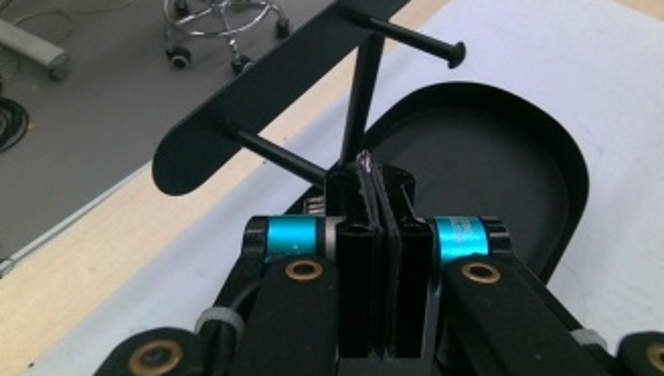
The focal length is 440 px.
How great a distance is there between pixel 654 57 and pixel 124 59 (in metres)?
1.424

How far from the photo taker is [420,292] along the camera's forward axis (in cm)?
8.4

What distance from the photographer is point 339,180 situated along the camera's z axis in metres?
0.105

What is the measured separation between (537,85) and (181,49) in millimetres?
1233

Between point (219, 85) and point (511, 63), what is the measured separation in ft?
3.598

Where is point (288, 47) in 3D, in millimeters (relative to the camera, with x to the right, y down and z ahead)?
(-13, -43, 134)

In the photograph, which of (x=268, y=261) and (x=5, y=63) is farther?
(x=5, y=63)

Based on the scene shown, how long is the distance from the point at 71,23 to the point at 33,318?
5.075 feet

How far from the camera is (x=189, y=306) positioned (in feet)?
0.914

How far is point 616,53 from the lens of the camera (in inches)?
16.82

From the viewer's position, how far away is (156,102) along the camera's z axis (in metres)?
1.313

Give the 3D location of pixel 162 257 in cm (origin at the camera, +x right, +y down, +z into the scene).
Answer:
(-11.5, 4.8, 29.8)

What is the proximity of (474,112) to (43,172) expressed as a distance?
1198 millimetres

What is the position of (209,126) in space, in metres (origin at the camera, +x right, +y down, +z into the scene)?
(-0.034, -0.017, 0.122)

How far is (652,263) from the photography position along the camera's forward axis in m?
0.308

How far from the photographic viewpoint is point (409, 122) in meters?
0.363

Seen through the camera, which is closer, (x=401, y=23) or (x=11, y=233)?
(x=401, y=23)

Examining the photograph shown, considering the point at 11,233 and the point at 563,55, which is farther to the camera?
the point at 11,233

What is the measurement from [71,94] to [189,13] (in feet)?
1.515

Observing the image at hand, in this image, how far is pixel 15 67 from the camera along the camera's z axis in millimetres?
1369

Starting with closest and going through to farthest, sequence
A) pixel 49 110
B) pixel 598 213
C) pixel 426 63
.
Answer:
1. pixel 598 213
2. pixel 426 63
3. pixel 49 110

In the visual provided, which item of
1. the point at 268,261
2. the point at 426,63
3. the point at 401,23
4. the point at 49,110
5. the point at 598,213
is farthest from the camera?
the point at 49,110

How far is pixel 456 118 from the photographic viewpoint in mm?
369
